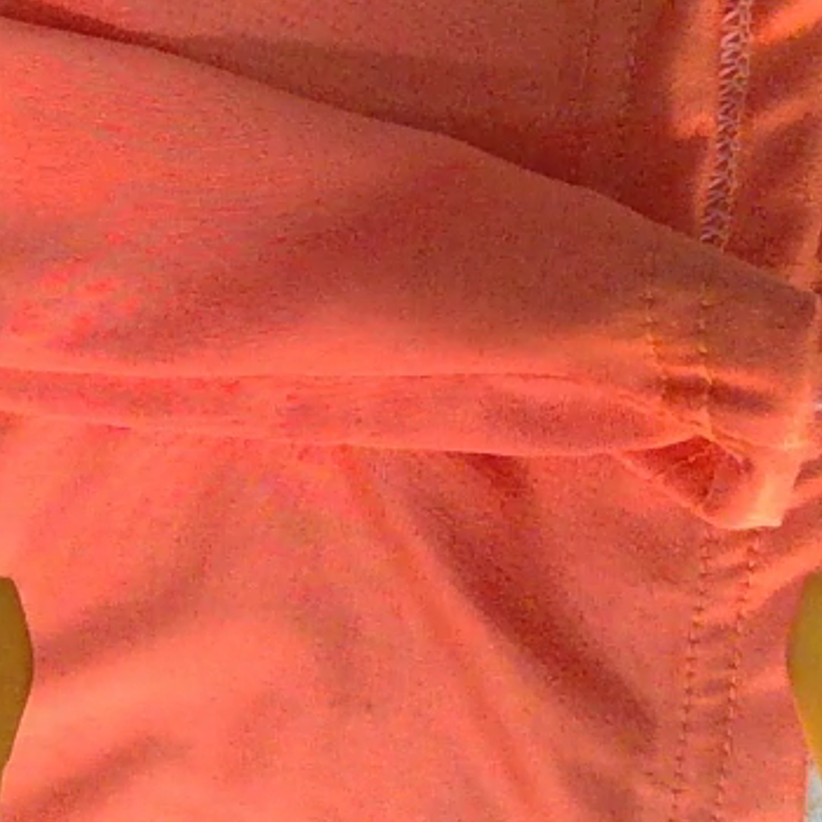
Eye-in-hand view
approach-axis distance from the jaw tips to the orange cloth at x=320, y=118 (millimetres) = 71
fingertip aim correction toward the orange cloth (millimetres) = 13 left, 32 up
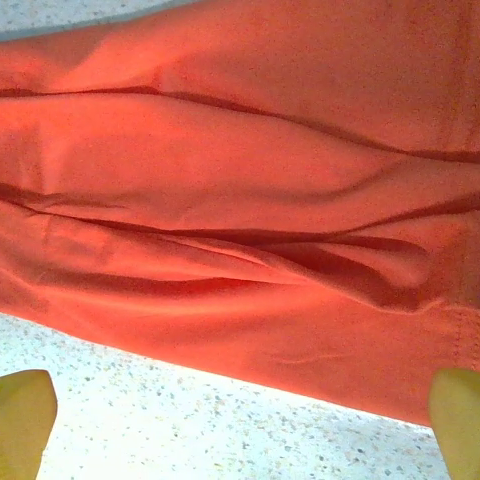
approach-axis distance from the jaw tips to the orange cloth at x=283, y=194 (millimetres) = 105
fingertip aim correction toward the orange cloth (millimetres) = 21 right, 12 up
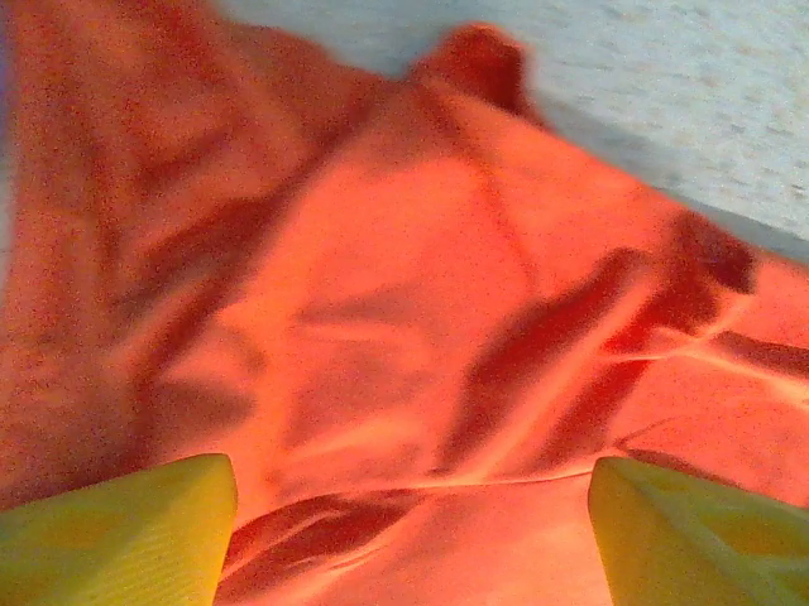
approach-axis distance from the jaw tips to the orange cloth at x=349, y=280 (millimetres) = 75
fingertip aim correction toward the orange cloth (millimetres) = 20 left, 8 up
